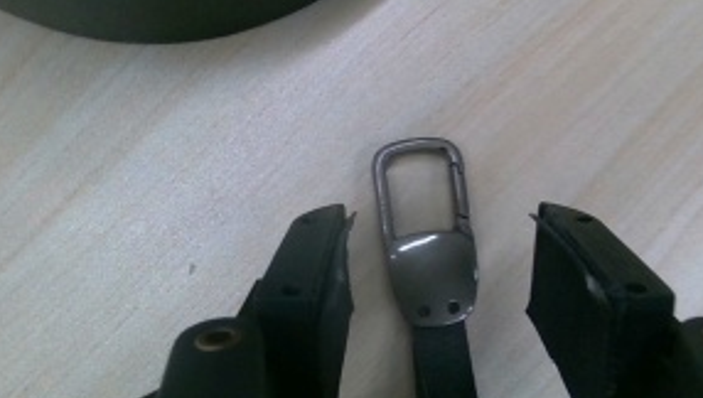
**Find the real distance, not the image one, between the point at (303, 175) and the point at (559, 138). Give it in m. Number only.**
0.063

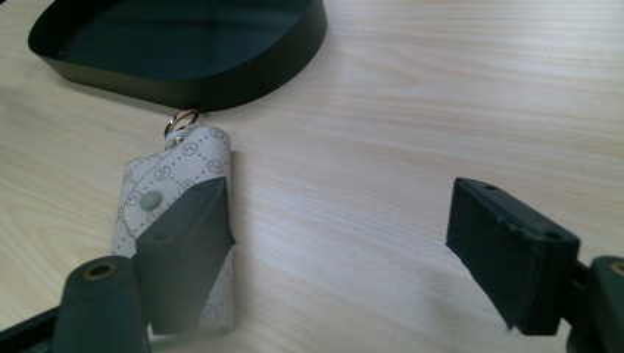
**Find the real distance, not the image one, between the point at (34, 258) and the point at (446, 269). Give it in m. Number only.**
0.229

